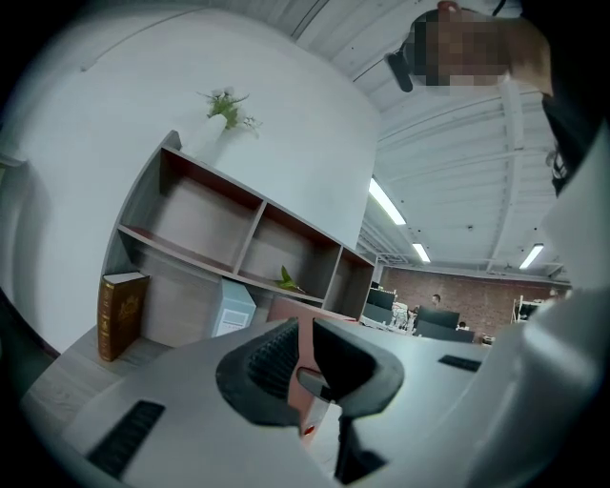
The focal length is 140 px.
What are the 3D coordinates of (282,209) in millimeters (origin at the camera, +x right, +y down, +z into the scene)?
(-57, -103, 395)

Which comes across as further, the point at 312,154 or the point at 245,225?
the point at 312,154

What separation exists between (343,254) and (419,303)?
192.73 inches

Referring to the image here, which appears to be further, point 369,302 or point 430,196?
point 369,302

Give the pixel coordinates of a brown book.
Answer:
[121,315]

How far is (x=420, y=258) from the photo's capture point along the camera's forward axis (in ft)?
12.442

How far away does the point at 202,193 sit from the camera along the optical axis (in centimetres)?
39.0

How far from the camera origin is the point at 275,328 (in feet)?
0.298

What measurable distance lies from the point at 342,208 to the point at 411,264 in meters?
4.978

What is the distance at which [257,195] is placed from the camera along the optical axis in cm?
35.7

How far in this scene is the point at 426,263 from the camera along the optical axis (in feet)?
12.516

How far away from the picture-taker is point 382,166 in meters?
1.780

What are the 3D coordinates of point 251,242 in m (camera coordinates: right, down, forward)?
(-0.178, -0.011, 0.479)

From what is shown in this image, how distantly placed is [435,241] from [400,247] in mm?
1043

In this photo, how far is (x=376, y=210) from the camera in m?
2.761

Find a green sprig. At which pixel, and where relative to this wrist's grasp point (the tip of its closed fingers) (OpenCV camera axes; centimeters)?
(285, 279), offset (-6.7, 6.2, 36.6)

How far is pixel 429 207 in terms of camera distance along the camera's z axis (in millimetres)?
2026

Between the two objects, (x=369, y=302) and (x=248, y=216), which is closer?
(x=248, y=216)

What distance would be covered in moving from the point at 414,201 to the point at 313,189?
8.156 feet
